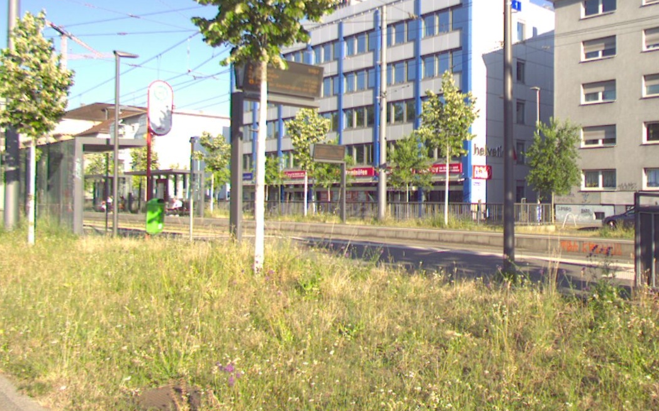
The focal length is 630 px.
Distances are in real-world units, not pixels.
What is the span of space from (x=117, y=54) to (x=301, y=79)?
241 inches

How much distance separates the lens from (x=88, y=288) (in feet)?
29.2

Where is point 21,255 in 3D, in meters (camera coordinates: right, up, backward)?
(-6.22, -0.98, -13.96)

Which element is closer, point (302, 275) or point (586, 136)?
point (302, 275)

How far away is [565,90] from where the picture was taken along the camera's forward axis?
130 feet

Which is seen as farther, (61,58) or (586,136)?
(586,136)

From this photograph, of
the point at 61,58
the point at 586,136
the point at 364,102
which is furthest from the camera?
the point at 364,102

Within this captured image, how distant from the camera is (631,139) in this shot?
118ft

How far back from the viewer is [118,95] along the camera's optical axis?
16068mm

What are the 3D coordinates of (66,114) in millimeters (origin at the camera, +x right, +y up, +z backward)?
(-6285, 2186, -16250)

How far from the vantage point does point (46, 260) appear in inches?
505

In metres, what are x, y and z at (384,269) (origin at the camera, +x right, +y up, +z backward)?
(0.71, -0.78, -7.83)

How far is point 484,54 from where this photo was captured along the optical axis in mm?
47371

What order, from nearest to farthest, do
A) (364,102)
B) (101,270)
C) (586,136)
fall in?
(101,270), (586,136), (364,102)

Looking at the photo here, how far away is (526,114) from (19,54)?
42732 mm

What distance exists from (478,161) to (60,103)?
3585 cm

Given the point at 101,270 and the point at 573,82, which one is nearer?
the point at 101,270

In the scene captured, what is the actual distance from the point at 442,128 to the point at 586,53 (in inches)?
774

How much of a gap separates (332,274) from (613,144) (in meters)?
39.9

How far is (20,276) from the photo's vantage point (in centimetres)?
1078

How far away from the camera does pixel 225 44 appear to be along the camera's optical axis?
28.1 feet

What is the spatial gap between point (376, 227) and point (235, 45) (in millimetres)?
19143

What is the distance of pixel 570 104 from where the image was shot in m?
39.4
